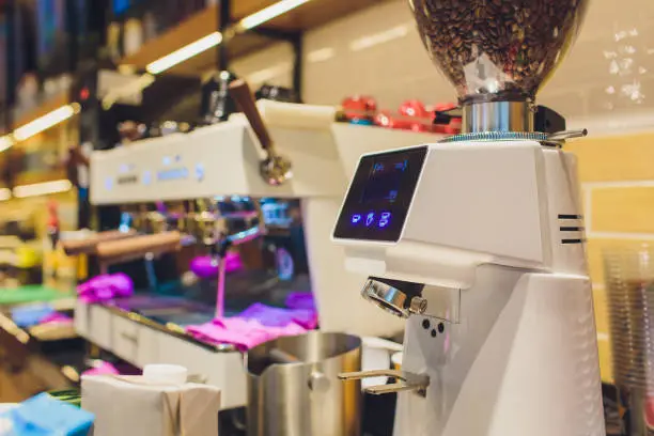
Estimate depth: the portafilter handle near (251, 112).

1.6 m

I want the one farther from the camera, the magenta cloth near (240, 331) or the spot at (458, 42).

The magenta cloth near (240, 331)

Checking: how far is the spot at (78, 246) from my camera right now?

2.0 m

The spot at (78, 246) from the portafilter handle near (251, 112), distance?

0.5 m

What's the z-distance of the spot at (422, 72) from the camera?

2.2 m

